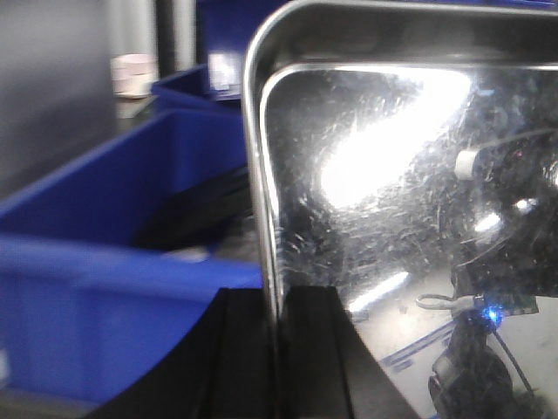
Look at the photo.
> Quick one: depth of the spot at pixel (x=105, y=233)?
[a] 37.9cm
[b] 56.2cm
b
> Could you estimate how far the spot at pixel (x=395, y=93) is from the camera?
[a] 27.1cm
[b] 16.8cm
b
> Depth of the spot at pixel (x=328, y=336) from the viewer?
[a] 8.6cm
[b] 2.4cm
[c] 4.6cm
a
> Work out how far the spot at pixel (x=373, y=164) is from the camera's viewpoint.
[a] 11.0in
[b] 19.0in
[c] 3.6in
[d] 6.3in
d
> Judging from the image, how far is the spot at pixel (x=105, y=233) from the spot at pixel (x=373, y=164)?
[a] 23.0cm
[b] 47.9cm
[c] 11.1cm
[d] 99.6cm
b
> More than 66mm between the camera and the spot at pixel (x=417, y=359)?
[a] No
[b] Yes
b
